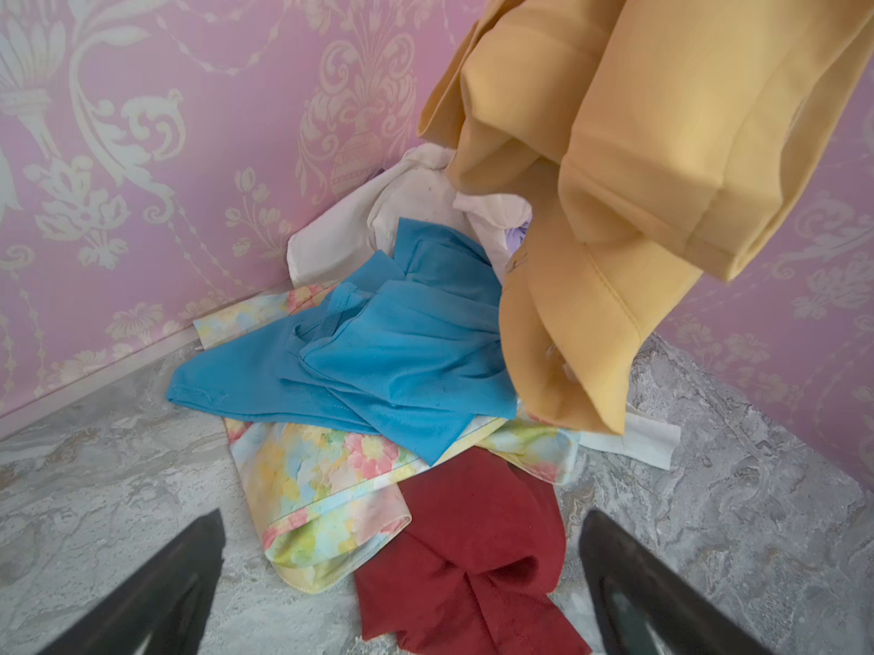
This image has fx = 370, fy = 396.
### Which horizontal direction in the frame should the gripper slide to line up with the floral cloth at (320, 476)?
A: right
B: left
B

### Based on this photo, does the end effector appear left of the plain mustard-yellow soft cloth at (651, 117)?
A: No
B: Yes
B

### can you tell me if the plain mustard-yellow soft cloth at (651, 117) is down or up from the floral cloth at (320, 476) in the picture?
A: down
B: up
B

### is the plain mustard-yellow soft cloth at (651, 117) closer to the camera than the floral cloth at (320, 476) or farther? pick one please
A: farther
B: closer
B

